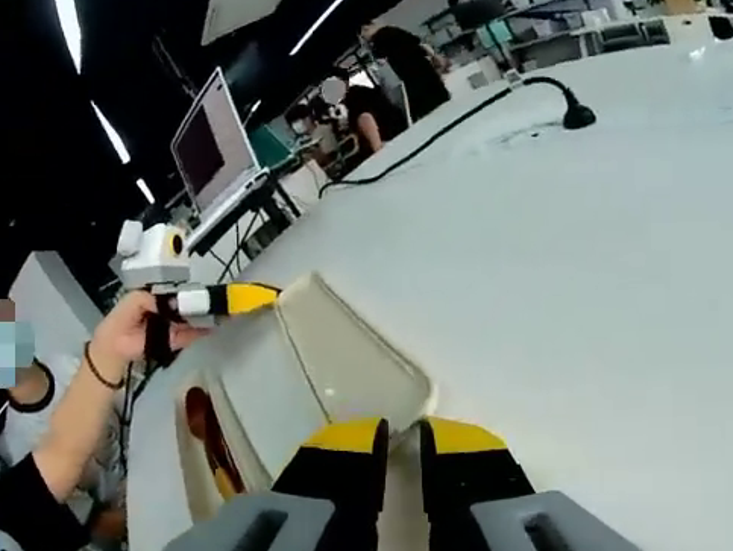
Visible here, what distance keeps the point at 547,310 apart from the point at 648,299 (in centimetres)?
4.9

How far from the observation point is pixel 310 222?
0.541 m

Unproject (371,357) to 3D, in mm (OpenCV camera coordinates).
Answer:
(2, 47, 181)

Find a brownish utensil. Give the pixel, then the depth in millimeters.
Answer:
(213, 442), 181 millimeters

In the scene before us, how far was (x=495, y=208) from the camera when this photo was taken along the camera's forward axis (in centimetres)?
22.2

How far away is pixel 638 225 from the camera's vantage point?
12.3cm

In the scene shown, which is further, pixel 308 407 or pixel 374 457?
pixel 308 407

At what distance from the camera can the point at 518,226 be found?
0.621ft

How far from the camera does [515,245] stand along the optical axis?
17.8cm

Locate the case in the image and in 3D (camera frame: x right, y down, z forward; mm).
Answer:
(334, 351), at (-21, 50, 206)

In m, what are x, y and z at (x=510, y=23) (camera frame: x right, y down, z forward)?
(1.966, -3.730, 3.246)

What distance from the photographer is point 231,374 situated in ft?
0.909

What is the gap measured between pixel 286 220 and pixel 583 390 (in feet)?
2.489

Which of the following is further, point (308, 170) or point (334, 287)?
point (308, 170)

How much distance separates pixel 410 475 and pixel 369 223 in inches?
11.15

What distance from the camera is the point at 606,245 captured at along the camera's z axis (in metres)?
0.130

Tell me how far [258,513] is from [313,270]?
294 millimetres

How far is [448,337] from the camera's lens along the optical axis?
0.511 feet

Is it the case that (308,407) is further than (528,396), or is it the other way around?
(308,407)
